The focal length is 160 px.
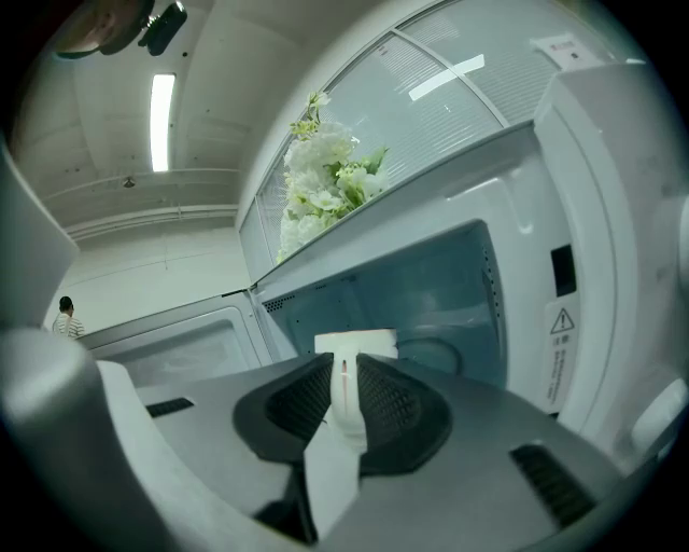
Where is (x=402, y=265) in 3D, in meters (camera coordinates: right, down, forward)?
(0.125, -0.018, 0.345)

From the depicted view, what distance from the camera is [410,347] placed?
28.3 cm

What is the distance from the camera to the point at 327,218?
5.18 inches

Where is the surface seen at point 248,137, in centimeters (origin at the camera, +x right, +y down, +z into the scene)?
(-144.5, -203.6, 178.2)

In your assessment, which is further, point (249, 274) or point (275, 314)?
point (249, 274)

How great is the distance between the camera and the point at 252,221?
6.738 ft

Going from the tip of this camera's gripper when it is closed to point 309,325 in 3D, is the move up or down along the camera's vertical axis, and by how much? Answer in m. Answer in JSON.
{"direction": "down", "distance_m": 0.046}

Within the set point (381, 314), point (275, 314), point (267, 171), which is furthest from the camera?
point (267, 171)

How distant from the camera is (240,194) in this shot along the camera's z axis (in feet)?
7.238

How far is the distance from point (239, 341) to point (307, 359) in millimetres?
181

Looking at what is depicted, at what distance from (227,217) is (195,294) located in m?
1.519

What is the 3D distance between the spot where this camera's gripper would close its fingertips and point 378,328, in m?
0.330

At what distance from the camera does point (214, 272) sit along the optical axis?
2241mm

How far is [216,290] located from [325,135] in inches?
115.45

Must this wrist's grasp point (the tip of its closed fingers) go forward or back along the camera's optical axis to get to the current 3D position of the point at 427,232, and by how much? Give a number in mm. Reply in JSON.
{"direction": "back", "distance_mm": 28}

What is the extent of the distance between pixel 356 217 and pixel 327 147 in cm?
7.9

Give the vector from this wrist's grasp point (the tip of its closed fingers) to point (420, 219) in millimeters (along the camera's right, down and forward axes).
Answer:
(47, -82, -28)

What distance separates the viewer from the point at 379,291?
0.392 meters

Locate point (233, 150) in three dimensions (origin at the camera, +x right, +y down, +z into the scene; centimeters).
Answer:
(-181.5, -200.2, 194.2)

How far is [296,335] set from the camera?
0.270 metres

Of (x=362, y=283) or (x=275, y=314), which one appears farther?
(x=362, y=283)

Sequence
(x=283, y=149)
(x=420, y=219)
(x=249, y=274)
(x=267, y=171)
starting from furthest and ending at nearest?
(x=249, y=274), (x=267, y=171), (x=283, y=149), (x=420, y=219)

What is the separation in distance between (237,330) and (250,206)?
2.391 metres

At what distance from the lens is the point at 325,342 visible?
0.401ft

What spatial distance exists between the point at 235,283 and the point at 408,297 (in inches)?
111.92

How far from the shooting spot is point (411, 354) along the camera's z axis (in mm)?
263

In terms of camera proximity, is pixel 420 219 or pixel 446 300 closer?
pixel 420 219
